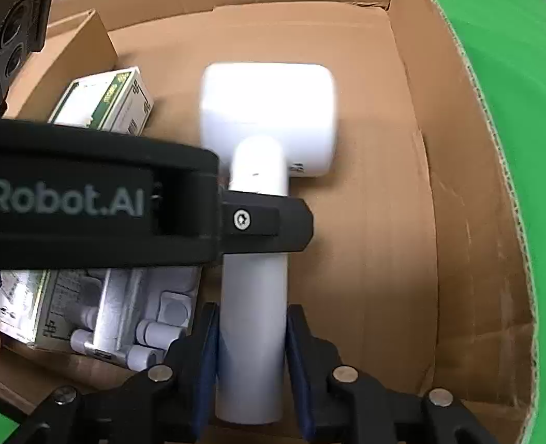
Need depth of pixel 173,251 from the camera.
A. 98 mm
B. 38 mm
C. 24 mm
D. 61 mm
D.
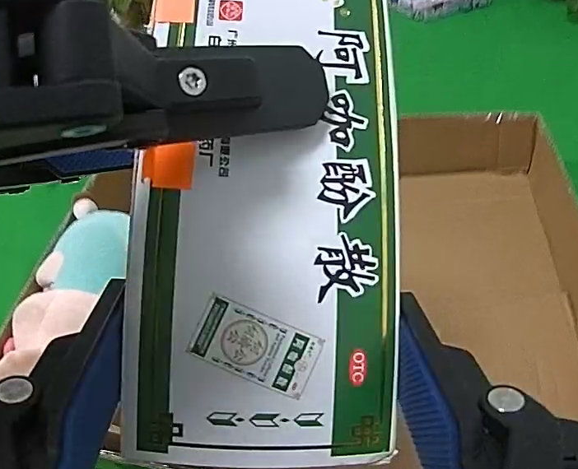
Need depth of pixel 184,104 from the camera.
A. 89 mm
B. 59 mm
A.
